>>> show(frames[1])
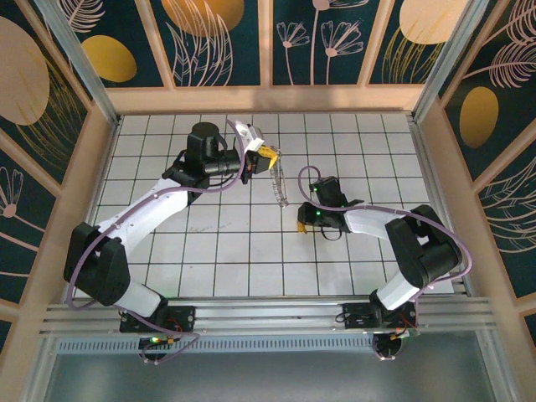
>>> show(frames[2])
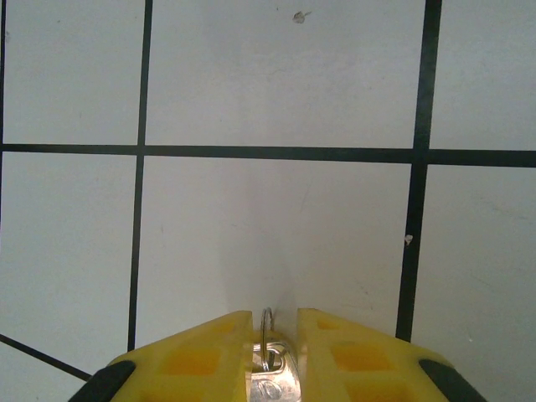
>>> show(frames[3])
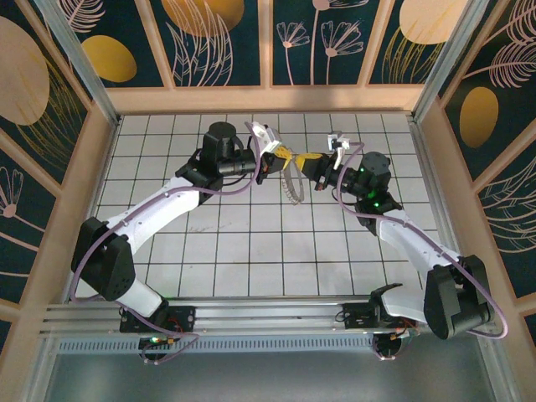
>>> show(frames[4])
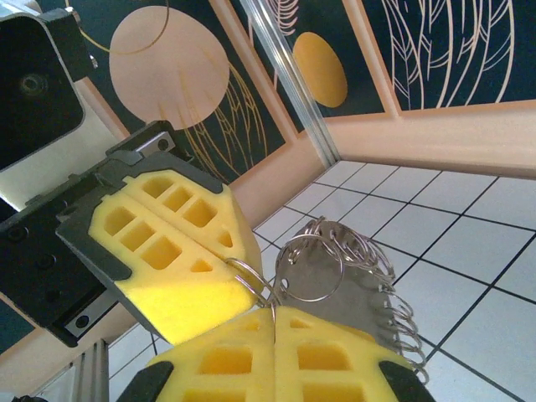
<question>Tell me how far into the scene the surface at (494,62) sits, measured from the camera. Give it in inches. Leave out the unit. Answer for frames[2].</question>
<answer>3.1</answer>
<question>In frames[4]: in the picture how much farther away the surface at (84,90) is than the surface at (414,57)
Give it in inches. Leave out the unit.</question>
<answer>4.5</answer>
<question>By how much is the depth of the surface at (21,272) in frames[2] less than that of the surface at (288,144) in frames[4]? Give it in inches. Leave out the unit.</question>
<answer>27.8</answer>
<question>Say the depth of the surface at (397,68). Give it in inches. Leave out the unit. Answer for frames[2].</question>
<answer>3.5</answer>
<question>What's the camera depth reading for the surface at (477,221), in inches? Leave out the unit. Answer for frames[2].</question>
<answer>3.2</answer>
